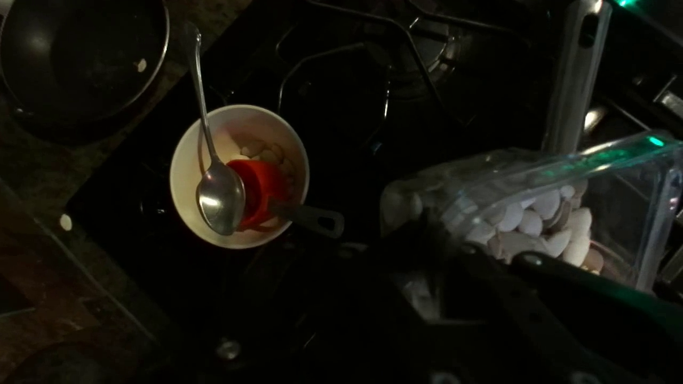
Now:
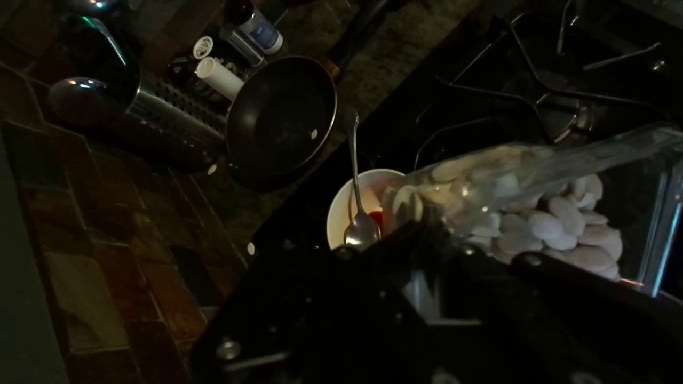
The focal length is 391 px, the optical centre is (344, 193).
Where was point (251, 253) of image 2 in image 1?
[66, 228]
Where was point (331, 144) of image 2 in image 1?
[167, 79]
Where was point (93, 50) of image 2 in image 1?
out of view
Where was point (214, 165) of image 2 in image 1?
out of view
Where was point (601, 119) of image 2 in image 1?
[467, 50]
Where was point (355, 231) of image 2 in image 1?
[210, 187]
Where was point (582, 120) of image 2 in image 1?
[451, 51]
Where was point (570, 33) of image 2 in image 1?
out of view
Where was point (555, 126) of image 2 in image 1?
[427, 55]
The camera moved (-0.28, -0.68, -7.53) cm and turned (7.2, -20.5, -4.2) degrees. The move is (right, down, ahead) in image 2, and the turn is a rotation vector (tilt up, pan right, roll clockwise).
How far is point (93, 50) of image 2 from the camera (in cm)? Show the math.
Match in image 1: out of view, so can't triangulate
Estimated depth: about 55.3 cm
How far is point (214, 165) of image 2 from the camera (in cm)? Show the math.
Match in image 1: out of view, so can't triangulate
Estimated depth: about 68.7 cm
